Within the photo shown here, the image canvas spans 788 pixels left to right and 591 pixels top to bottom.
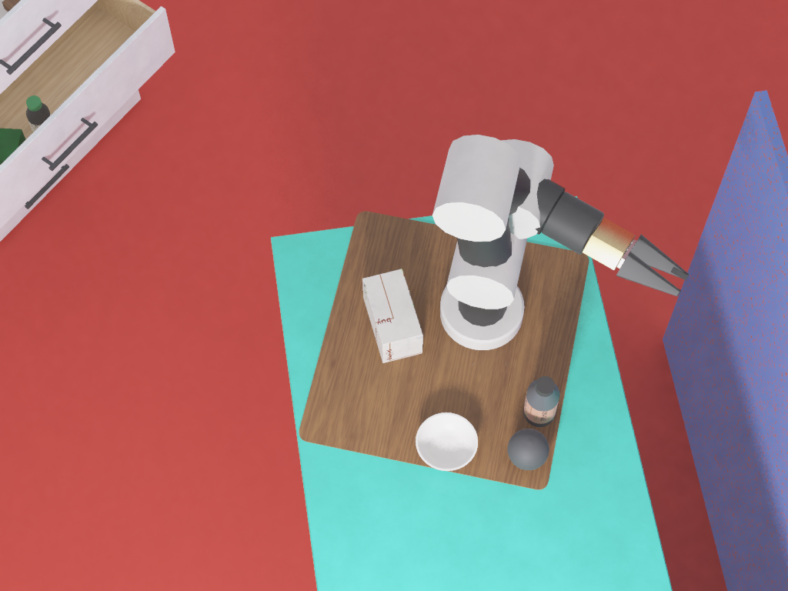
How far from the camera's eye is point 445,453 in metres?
2.408

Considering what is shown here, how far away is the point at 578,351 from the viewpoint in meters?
2.497

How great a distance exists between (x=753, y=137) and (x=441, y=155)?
1.140 meters

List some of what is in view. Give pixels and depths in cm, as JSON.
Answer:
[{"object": "bottle", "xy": [541, 402], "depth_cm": 235.6}, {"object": "box", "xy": [392, 315], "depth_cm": 244.3}]

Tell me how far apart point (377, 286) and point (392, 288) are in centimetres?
2.6

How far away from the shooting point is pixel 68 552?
3071 millimetres

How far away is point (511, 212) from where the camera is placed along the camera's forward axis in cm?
225.4

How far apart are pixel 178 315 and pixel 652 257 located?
133.3 centimetres

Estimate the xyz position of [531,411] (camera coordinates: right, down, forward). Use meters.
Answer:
(0.221, 0.186, 2.390)

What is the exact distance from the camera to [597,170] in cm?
348.4

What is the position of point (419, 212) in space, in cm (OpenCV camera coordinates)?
(6.0, -19.3, 343.4)

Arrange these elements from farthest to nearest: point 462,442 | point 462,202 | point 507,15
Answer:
1. point 507,15
2. point 462,442
3. point 462,202

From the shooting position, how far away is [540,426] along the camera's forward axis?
2430mm

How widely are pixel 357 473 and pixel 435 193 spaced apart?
3.904 feet

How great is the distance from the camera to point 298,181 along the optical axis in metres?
3.472

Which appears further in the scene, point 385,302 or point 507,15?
point 507,15

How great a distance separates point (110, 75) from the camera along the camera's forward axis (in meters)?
3.065

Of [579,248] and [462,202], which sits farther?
[579,248]
